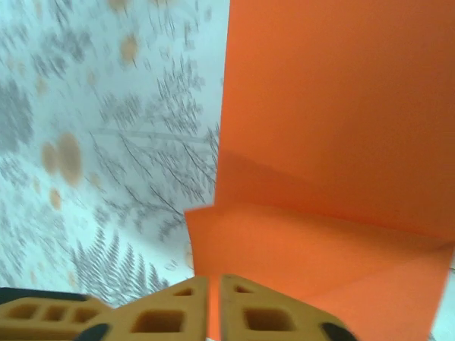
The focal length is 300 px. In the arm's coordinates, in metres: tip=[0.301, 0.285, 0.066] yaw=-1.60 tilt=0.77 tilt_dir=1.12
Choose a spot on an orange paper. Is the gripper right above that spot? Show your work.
Orange paper: at (333, 113)
Spot straight below the gripper: (291, 244)
Gap right in the image ≈ 0.015 m
Gap up in the image ≈ 0.055 m
Image right, in the arm's axes = (cos(yaw), sin(yaw)) = (cos(-1.60), sin(-1.60)) = (-0.029, -1.000)
Image up, in the arm's axes = (-sin(yaw), cos(yaw)) = (1.000, -0.029)
Move = gap right × image right + gap up × image up = 0.015 × (-0.029, -1.000) + 0.055 × (1.000, -0.029) = (0.055, -0.017) m
Target = tip + move = (0.301, 0.285) + (0.055, -0.017) = (0.356, 0.268) m
Distance to move = √(0.055² + (-0.017)²) = 0.058 m
Lined up (within 0.02 m)? 0.058 ≥ 0.02, so no
